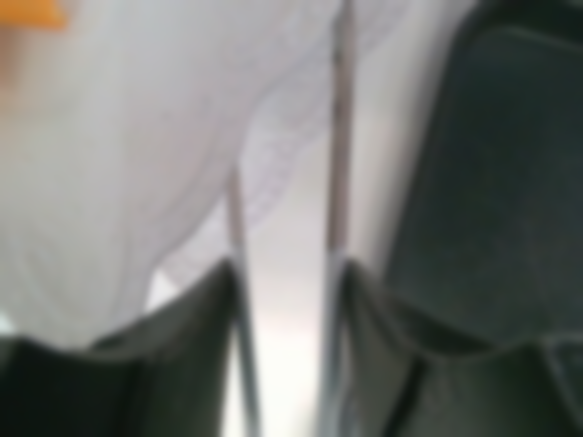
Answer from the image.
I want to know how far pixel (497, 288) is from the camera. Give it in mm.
roughly 245mm

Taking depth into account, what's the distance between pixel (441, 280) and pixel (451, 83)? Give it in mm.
roughly 117mm

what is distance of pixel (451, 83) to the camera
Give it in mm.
roughly 210mm

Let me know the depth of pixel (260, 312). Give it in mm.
roughly 243mm

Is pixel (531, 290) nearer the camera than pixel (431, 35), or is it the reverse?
pixel (431, 35)

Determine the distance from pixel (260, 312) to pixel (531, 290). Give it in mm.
roughly 172mm

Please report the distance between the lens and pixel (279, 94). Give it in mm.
roughly 209mm

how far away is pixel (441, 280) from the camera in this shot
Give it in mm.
roughly 242mm

